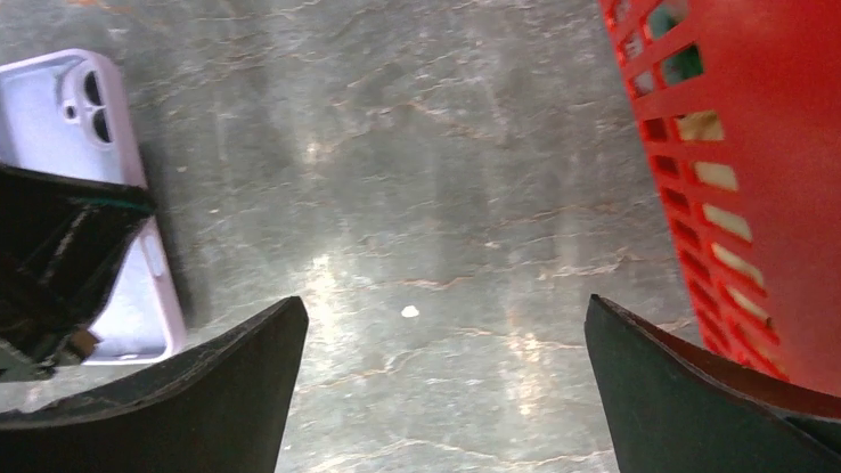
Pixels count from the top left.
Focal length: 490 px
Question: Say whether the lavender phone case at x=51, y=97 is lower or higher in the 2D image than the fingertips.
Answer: higher

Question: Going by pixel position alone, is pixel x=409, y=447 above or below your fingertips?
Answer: below

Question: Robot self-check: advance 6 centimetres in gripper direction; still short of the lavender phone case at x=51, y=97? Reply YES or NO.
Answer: YES

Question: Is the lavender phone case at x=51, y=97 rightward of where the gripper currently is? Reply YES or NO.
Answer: NO

